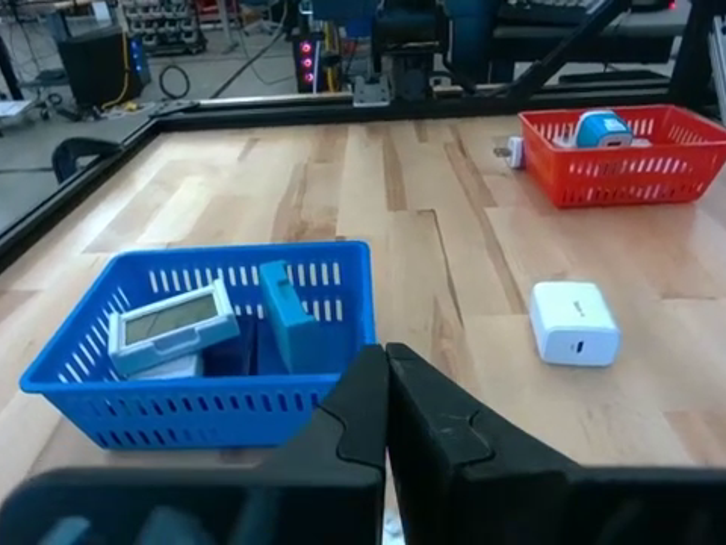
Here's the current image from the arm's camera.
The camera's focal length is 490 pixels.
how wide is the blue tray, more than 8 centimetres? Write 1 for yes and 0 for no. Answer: 1
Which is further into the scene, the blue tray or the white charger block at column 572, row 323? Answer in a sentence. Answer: The white charger block is the farther one.
